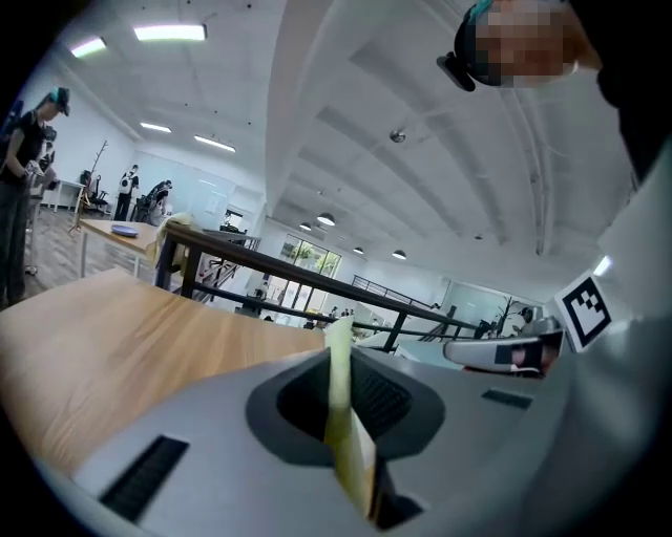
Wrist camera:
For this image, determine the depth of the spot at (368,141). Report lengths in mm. about 2660 mm
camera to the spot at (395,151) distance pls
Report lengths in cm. about 269.8 cm
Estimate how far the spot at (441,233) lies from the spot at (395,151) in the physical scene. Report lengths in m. about 3.731 m
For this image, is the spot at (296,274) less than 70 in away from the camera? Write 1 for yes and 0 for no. 1
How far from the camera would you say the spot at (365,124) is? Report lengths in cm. about 227.0 cm
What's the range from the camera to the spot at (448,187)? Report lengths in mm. about 2952 mm
